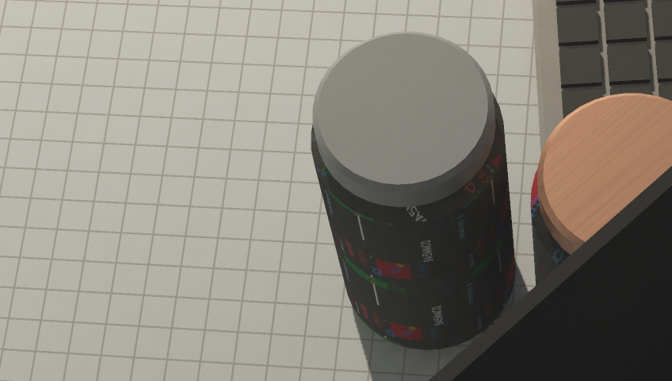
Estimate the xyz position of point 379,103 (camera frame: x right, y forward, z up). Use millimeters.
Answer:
(15, 746, 29)

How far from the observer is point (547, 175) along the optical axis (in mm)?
742

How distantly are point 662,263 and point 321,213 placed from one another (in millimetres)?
234

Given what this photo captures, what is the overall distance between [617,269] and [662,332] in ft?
0.284

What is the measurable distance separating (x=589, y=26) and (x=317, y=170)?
179mm

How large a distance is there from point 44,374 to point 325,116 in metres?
0.190

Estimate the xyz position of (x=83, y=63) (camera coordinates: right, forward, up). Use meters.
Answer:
(-0.105, 0.928, 0.053)

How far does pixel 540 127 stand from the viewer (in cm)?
87.8

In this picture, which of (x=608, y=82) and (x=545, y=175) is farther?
(x=608, y=82)

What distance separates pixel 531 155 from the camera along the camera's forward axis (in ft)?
2.911

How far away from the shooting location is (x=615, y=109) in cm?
75.0

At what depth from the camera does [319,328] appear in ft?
2.835

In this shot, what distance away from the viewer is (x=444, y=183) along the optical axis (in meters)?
0.734

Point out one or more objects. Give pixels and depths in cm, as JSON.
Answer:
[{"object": "jar", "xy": [416, 188], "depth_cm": 73.2}]

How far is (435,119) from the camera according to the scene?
0.741 metres

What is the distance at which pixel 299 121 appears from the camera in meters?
0.905

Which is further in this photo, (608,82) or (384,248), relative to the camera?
(608,82)
